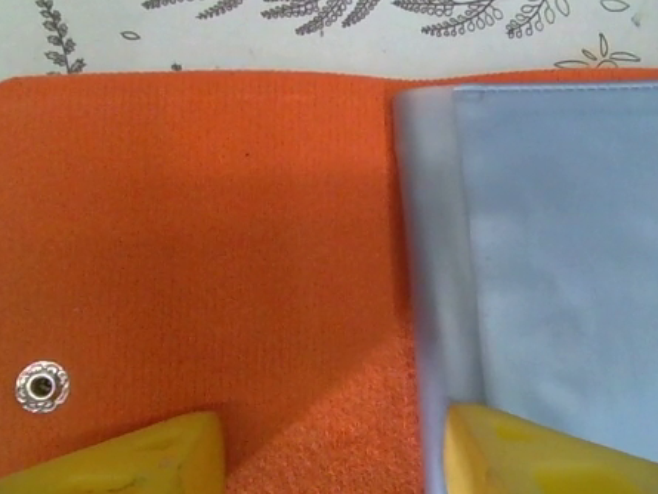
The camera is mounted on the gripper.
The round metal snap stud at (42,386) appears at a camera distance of 3.7 in.
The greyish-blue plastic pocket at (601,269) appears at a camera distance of 4.1 in.
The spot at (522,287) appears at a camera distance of 4.0 in.
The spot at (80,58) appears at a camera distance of 4.1 in.
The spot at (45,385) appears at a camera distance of 3.7 in.
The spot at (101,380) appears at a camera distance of 3.7 in.
